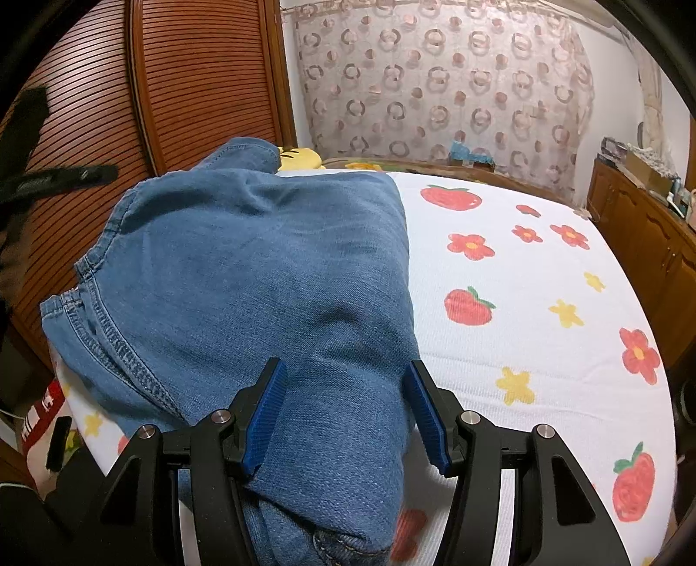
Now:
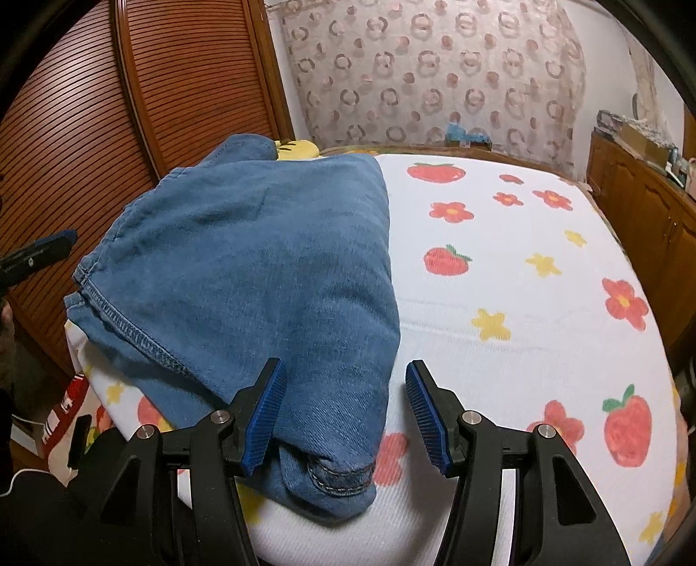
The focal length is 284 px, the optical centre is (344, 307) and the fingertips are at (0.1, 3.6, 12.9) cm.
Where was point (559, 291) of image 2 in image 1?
[581, 344]
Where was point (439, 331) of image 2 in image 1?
[463, 394]
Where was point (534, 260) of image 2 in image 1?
[557, 308]
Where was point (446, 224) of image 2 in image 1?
[466, 261]
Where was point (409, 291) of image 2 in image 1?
[429, 342]
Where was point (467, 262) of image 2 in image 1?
[491, 309]
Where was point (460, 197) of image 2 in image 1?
[479, 229]
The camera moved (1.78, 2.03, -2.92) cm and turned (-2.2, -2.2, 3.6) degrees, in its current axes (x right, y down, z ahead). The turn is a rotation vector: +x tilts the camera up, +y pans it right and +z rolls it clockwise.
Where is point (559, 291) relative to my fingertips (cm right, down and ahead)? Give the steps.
In image 1: (581, 344)
Lens distortion: too large to triangulate
Depth by eye ≈ 16.8 cm
Right of the camera ≈ 16.2 cm
Down from the camera ≈ -1.3 cm
Offset = (right, down, depth) − fingertips = (16.2, -1.3, 16.8) − (0.1, 3.6, 12.9) = (16.1, -4.9, 3.9) cm
Between the fingers? no
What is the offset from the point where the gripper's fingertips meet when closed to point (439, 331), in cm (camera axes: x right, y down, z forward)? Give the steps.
In image 1: (463, 394)
Lens distortion: too large to triangulate
Depth by eye ≈ 16.4 cm
Right of the camera ≈ 5.7 cm
Down from the camera ≈ 1.5 cm
Offset = (right, down, depth) − fingertips = (5.7, 1.5, 16.4) − (0.1, 3.6, 12.9) = (5.6, -2.1, 3.5) cm
Between the fingers? no
